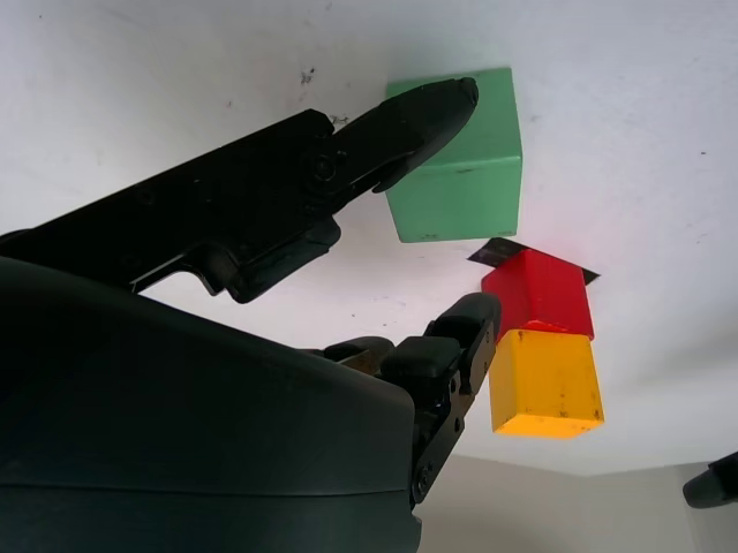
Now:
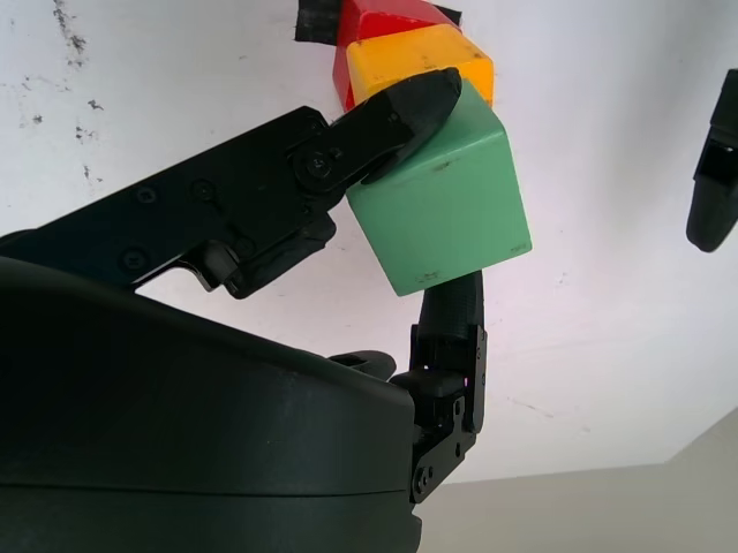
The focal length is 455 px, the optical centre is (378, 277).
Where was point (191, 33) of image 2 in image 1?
[392, 239]
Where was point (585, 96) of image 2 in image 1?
[662, 327]
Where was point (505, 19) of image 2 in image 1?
[631, 284]
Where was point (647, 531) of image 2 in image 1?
[551, 513]
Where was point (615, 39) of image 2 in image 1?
[706, 310]
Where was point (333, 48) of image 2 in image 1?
[492, 268]
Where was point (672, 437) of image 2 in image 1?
[604, 471]
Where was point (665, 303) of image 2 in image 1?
[648, 418]
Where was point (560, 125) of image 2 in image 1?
[634, 334]
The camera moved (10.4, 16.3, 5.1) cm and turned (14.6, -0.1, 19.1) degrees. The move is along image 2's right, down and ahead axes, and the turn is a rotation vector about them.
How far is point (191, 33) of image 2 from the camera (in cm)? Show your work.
Match in image 1: (392, 239)
Lens distortion: small
Without the rotation = (392, 239) rotated by (-14.6, 0.1, -19.1) degrees = (399, 351)
Shift in y = 351 − 33 = 318 px
Pixels from centre = 351 − 277 = 74 px
Depth = (focal length × move down − pixels from centre × move ahead) ÷ shift = (455 × 16.3 − 74 × 5.1) ÷ 318 = (7416.5 − 377.4) ÷ 318 = 7039.1 ÷ 318 = 22.1 cm
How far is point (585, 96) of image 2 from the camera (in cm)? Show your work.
Match in image 1: (662, 327)
Lens distortion: small
Without the rotation = (662, 327) rotated by (-14.6, 0.1, -19.1) degrees = (693, 345)
Shift in y = 345 − 96 = 249 px
Pixels from centre = 345 − 277 = 68 px
Depth = (focal length × move down − pixels from centre × move ahead) ÷ shift = (455 × 16.3 − 68 × 5.1) ÷ 249 = (7416.5 − 346.8) ÷ 249 = 7069.7 ÷ 249 = 28.4 cm
